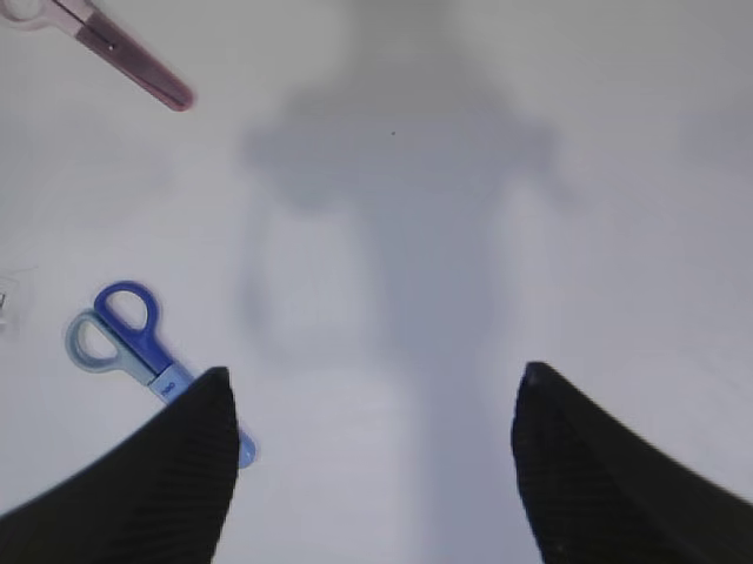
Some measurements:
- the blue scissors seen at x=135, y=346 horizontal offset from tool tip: 125 mm left
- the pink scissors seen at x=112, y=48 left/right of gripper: Left
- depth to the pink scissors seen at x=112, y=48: 315 mm
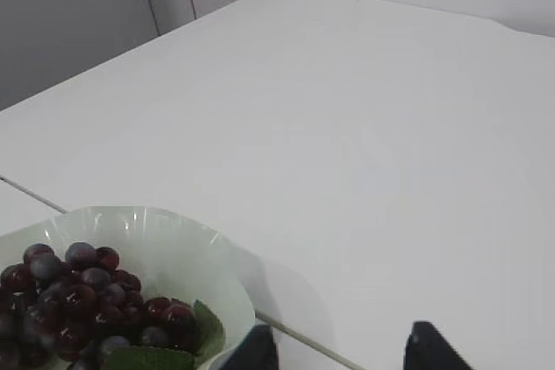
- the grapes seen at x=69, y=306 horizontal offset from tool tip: 151 mm left
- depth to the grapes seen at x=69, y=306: 308 mm
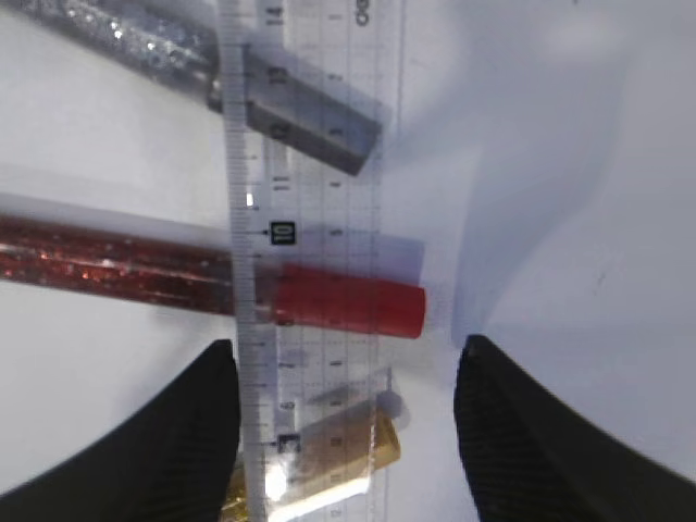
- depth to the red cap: 118 mm
